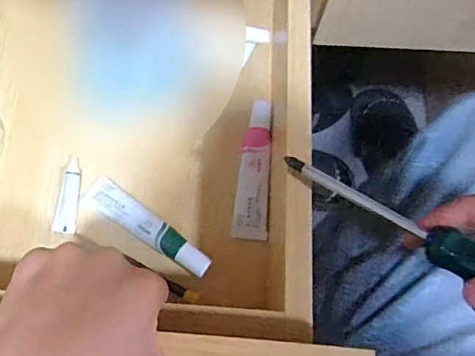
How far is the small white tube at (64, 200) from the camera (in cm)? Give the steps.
Edge pixels: (76, 156), (62, 234)
Actual size ≈ 6.6 cm
Size in pixels = √((76 - 62)² + (234 - 156)²) = 79 px
Focal length ≈ 490 px
Depth = focal length × actual size / size in pixels = 490 × 6.6 / 79 = 40.9 cm
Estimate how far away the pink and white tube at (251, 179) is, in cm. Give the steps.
Edge pixels: (255, 100), (251, 240)
Actual size ≈ 11.7 cm
Size in pixels = √((255 - 251)² + (240 - 100)²) = 140 px
Depth = focal length × actual size / size in pixels = 490 × 11.7 / 140 = 41.0 cm
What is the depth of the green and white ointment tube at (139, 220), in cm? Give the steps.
Edge pixels: (89, 187), (209, 267)
Actual size ≈ 11.6 cm
Size in pixels = √((209 - 89)² + (267 - 187)²) = 144 px
Depth = focal length × actual size / size in pixels = 490 × 11.6 / 144 = 39.5 cm
